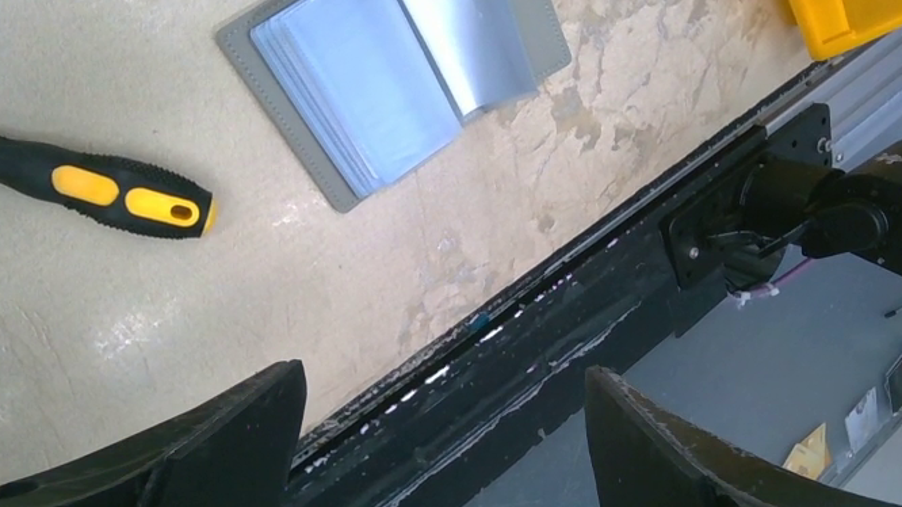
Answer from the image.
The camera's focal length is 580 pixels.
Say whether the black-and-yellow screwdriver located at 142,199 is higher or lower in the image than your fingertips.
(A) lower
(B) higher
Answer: (B) higher
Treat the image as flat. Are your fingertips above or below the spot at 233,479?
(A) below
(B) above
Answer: (B) above
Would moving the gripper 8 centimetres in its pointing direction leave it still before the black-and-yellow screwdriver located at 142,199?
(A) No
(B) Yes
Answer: (B) Yes
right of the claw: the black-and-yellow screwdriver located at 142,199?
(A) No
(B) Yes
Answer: (A) No
